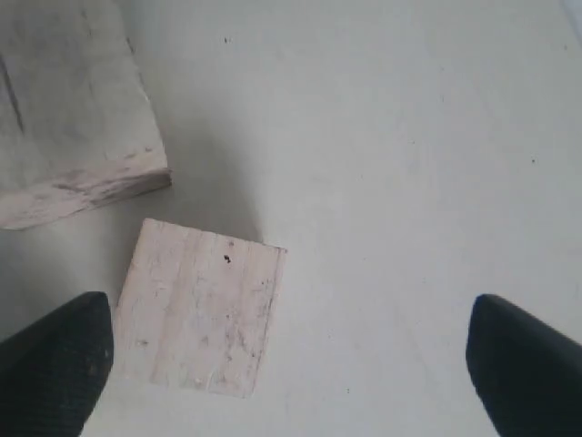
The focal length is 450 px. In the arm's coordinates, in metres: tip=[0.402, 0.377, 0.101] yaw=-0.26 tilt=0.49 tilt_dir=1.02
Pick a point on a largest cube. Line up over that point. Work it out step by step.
Largest cube: at (68, 109)
Going straight down, the gripper lands at: (265, 301)
Offset right in the picture ≈ -0.073 m
Offset up in the picture ≈ 0.067 m
Picture right, in the arm's axes = (cos(yaw), sin(yaw)) = (cos(-0.26), sin(-0.26)) = (0.966, -0.257)
Picture up, in the arm's axes = (-sin(yaw), cos(yaw)) = (0.257, 0.966)
Move = offset right · picture right + offset up · picture up = -0.073 · (0.966, -0.257) + 0.067 · (0.257, 0.966) = (-0.053, 0.083) m
Goal = tip + move = (0.402, 0.377) + (-0.053, 0.083) = (0.349, 0.460) m
Length of the move = √((-0.053)² + 0.083²) = 0.098 m
Lined up already (within 0.02 m)? 0.098 ≥ 0.02, so no
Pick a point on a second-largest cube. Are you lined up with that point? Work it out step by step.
Second-largest cube: at (200, 318)
Going straight down, the gripper lands at: (265, 301)
Offset right in the picture ≈ -0.023 m
Offset up in the picture ≈ -0.006 m
Picture right, in the arm's axes = (cos(yaw), sin(yaw)) = (cos(-0.26), sin(-0.26)) = (0.966, -0.257)
Picture up, in the arm's axes = (-sin(yaw), cos(yaw)) = (0.257, 0.966)
Move = offset right · picture right + offset up · picture up = -0.023 · (0.966, -0.257) + (-0.006) · (0.257, 0.966) = (-0.024, 0.000) m
Goal = tip + move = (0.402, 0.377) + (-0.024, 0.000) = (0.378, 0.377) m
Length of the move = √((-0.024)² + 0.000²) = 0.024 m
Lined up (within 0.02 m)? 0.024 ≥ 0.02, so no
